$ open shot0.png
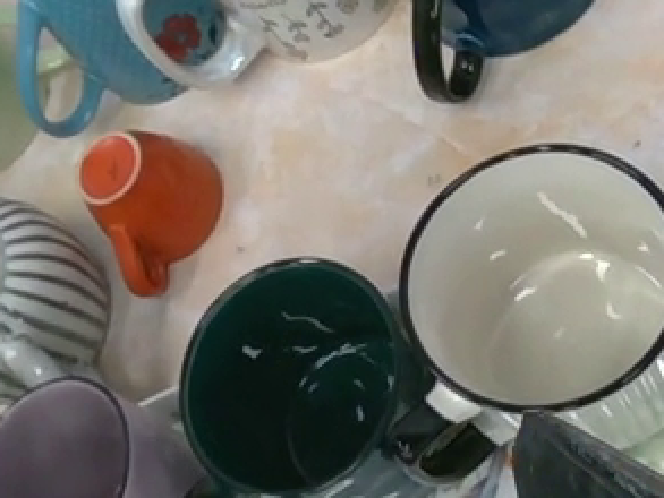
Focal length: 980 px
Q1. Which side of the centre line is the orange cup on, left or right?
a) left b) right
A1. a) left

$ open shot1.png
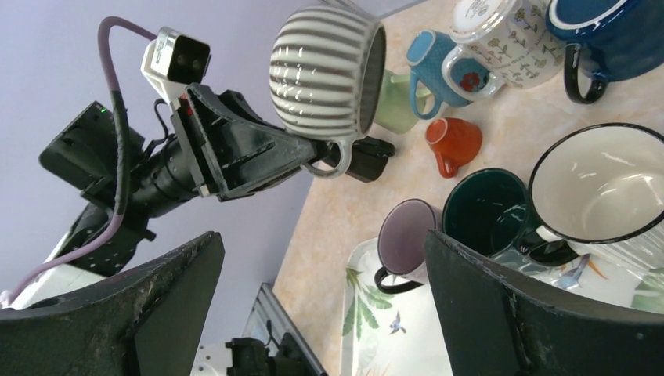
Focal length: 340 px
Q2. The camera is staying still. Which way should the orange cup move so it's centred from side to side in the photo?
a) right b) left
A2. b) left

